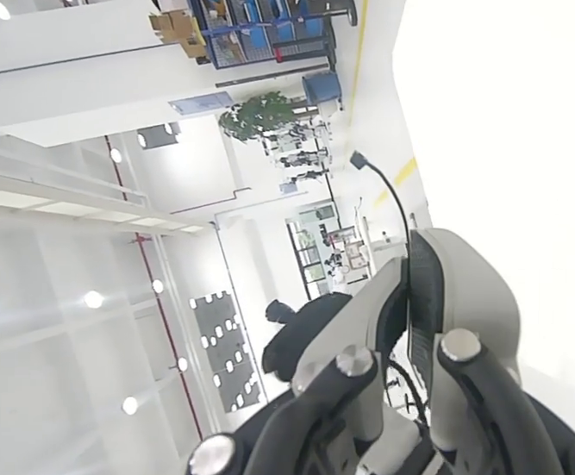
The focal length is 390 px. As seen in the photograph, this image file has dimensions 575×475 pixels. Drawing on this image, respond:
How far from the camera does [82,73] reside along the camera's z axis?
5.907 meters

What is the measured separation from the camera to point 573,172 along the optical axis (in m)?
0.276

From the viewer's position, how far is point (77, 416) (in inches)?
236.26

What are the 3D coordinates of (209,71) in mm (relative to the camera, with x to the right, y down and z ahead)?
(-909, -2191, 5734)

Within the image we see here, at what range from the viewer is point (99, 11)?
5.883 meters

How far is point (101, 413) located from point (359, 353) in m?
7.003

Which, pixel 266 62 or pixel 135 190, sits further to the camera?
pixel 135 190

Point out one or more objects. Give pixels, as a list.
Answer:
- tie (389,189)

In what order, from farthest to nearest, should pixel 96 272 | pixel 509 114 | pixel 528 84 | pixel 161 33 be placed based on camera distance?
pixel 96 272, pixel 161 33, pixel 509 114, pixel 528 84

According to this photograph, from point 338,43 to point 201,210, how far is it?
4.115 metres

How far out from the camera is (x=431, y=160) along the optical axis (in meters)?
0.653

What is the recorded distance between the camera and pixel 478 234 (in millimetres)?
516

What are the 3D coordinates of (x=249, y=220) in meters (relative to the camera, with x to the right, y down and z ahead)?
(-0.566, -0.301, 7.614)

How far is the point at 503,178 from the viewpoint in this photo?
0.404m

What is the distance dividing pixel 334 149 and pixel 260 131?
122.1 cm

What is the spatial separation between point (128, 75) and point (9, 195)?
2362mm

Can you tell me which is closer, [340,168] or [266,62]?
[266,62]

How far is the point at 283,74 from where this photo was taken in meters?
5.653
